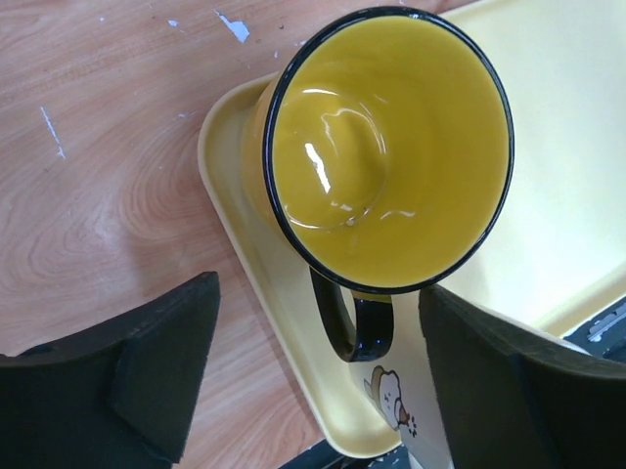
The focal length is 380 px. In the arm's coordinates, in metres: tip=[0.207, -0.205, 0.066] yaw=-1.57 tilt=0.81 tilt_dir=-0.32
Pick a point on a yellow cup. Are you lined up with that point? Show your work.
Yellow cup: pixel (377, 142)
Where the gripper would land if lowered vertically: (286, 261)
Error right in the image ≈ 0.042 m
Error up in the image ≈ 0.062 m
Image right, in the arm's axes = (cos(yaw), sin(yaw)) = (cos(-1.57), sin(-1.57)) = (0.001, -1.000)
Image up, in the arm's axes = (-sin(yaw), cos(yaw)) = (1.000, 0.001)
Move = error right * image right + error up * image up = 0.042 * (0.001, -1.000) + 0.062 * (1.000, 0.001) = (0.062, -0.042) m
New position = tip + move = (0.207, -0.205) + (0.062, -0.042) = (0.269, -0.247) m
Length of the move = sqrt(0.062^2 + (-0.042)^2) = 0.075 m
Lined up (within 0.02 m)? 0.075 >= 0.02, so no
